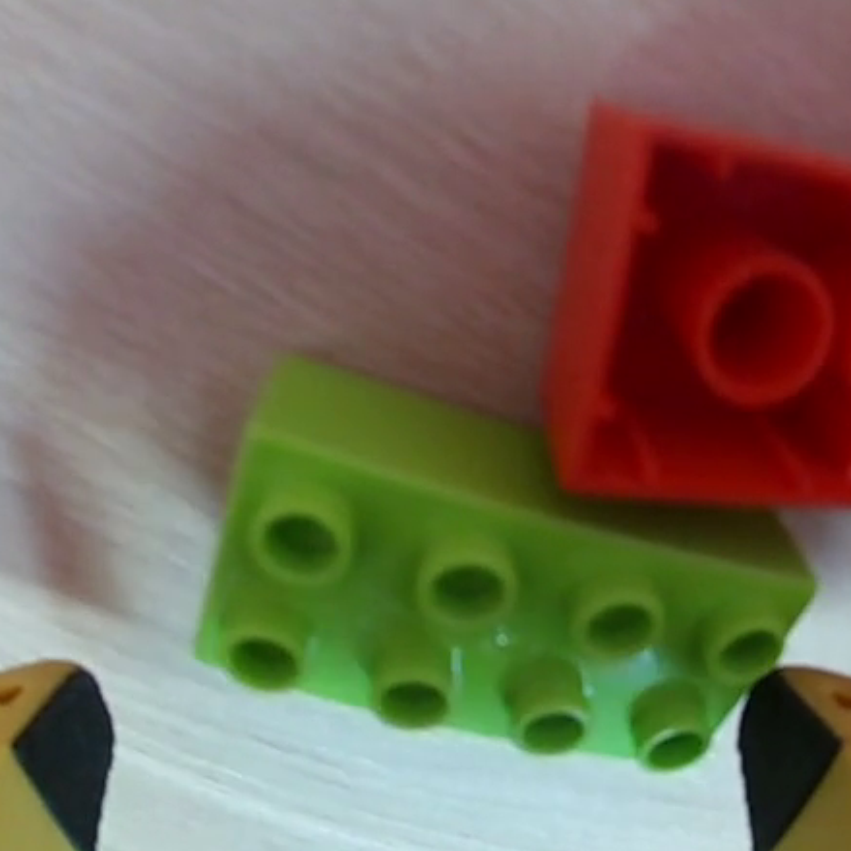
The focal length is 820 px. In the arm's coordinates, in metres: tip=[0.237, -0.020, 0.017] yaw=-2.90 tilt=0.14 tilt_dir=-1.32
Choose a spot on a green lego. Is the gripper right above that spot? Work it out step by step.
Green lego: pixel (498, 594)
Going straight down, the gripper lands at: (438, 719)
Error right in the picture ≈ 0.005 m
Error up in the picture ≈ 0.025 m
Picture right, in the arm's axes = (cos(yaw), sin(yaw)) = (cos(-2.90), sin(-2.90)) = (-0.971, -0.239)
Picture up, in the arm's axes = (-sin(yaw), cos(yaw)) = (0.239, -0.971)
Move = error right * picture right + error up * picture up = 0.005 * (-0.971, -0.239) + 0.025 * (0.239, -0.971) = (0.001, -0.025) m
New position = tip + move = (0.237, -0.020) + (0.001, -0.025) = (0.238, -0.045) m
Distance to move = sqrt(0.001^2 + (-0.025)^2) = 0.025 m
Lined up (within 0.02 m)? 0.025 >= 0.02, so no
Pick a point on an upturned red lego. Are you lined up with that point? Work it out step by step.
Upturned red lego: pixel (834, 320)
Going straight down, the gripper lands at: (438, 719)
Error right in the picture ≈ 0.035 m
Error up in the picture ≈ 0.053 m
Picture right, in the arm's axes = (cos(yaw), sin(yaw)) = (cos(-2.90), sin(-2.90)) = (-0.971, -0.239)
Picture up, in the arm's axes = (-sin(yaw), cos(yaw)) = (0.239, -0.971)
Move = error right * picture right + error up * picture up = 0.035 * (-0.971, -0.239) + 0.053 * (0.239, -0.971) = (-0.021, -0.060) m
New position = tip + move = (0.237, -0.020) + (-0.021, -0.060) = (0.216, -0.080) m
Distance to move = sqrt((-0.021)^2 + (-0.060)^2) = 0.064 m
Lined up (within 0.02 m)? 0.064 >= 0.02, so no
